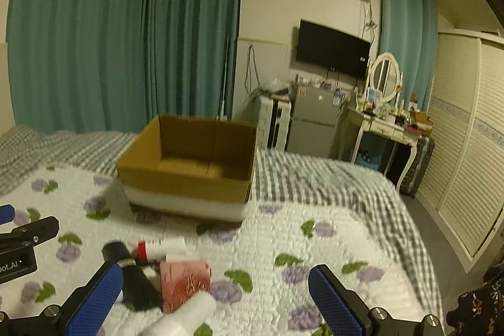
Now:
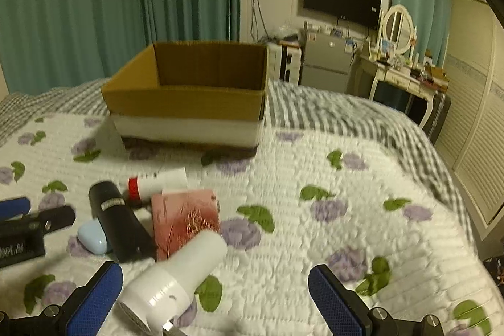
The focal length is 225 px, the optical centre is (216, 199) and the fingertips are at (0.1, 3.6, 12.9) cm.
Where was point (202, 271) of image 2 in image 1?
[199, 320]
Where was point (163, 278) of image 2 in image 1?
[173, 324]
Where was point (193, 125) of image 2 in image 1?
[191, 202]
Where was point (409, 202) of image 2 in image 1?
[365, 264]
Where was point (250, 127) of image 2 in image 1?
[237, 207]
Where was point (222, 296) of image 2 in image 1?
out of view
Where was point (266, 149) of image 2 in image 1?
[250, 221]
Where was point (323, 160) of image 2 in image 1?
[297, 230]
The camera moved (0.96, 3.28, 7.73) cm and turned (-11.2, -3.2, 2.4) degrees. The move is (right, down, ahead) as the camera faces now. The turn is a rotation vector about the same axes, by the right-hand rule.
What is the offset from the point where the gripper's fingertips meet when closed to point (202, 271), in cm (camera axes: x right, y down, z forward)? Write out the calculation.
Same point in image 1: (199, 320)
Lens distortion: too large to triangulate
Depth by eye ≈ 17.2 cm
Right of the camera ≈ -1.1 cm
Down from the camera ≈ 5.7 cm
Offset = (right, down, depth) − fingertips = (-1.1, 5.7, 17.2) − (0.1, 3.6, 12.9) = (-1.2, 2.1, 4.3) cm
Between the fingers? no
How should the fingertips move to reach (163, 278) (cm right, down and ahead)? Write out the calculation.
Same point in image 1: (173, 324)
Lens distortion: too large to triangulate
Depth by eye ≈ 14.7 cm
Right of the camera ≈ -3.7 cm
Down from the camera ≈ 5.5 cm
Offset = (right, down, depth) − fingertips = (-3.7, 5.5, 14.7) − (0.1, 3.6, 12.9) = (-3.8, 1.9, 1.8) cm
Between the fingers? no
